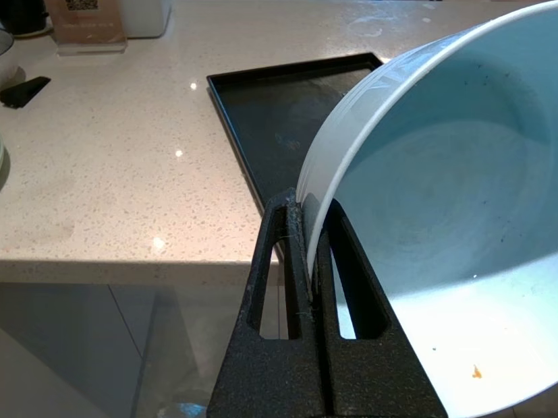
### What is the depth value of the spot at pixel [187, 350], in cm?
119.5 centimetres

### Tell me how far it is between the spot at pixel [174, 408] and the spot at pixel [210, 121]. (Unit: cm)
57.7 centimetres

### What's the z-distance of the spot at pixel [174, 408] from the camera, in cm?
82.2 centimetres

### Estimate how far from the lens the spot at pixel [129, 232] is. (Unit: cm)
42.1 centimetres

### i need the depth for the spot at pixel [150, 168]
(Unit: cm)
48.8 centimetres

### how far is the spot at pixel [135, 78] from the spot at pixel [187, 350] in real life
(Unit: cm)
82.1 centimetres

### depth from camera for the spot at pixel [163, 183]
(Unit: cm)
47.1 centimetres

### i need the depth for the spot at pixel [135, 78]
(Unit: cm)
61.5 centimetres

